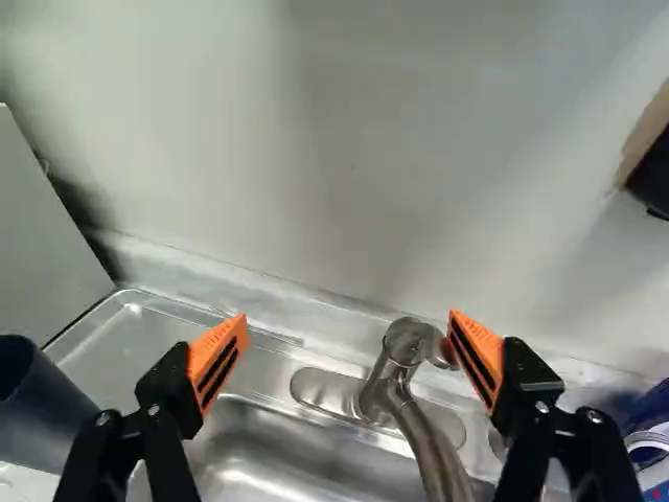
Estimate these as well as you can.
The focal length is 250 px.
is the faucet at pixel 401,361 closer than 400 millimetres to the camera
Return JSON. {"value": true}
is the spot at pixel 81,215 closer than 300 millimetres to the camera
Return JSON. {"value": false}
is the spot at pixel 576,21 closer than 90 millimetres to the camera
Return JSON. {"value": false}
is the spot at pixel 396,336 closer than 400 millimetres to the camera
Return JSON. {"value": true}
